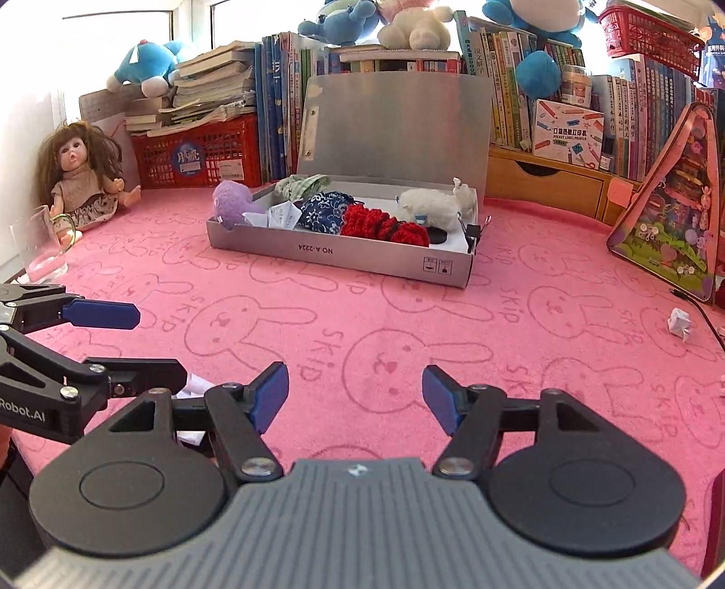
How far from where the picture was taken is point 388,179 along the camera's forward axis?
1.663 feet

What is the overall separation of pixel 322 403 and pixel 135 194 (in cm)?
57.6

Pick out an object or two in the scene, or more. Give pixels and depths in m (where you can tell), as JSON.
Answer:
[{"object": "small paper wad", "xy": [680, 322]}, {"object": "flat grey box", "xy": [363, 258], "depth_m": 0.322}, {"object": "doll", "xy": [84, 177], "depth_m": 0.472}, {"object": "clear glass", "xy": [39, 245]}]

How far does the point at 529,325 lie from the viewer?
10.20 inches

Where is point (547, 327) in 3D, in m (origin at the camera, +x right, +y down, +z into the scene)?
(0.162, 0.034, 0.257)

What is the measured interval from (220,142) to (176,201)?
14.7 cm

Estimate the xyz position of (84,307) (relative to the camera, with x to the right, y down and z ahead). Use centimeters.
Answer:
(-18.3, 1.3, 17.1)

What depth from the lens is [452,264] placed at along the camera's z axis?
0.967 ft

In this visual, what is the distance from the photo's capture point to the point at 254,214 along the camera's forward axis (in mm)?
347

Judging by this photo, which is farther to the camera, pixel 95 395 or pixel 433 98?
pixel 433 98

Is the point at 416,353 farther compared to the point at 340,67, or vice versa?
the point at 340,67

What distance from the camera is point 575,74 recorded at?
370mm

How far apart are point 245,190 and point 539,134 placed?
44.6cm

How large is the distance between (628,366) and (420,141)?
0.425 metres

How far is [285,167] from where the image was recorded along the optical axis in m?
0.604

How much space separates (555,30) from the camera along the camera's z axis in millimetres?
386

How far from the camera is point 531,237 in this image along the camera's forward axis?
0.411m

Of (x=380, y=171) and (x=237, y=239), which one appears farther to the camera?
(x=380, y=171)
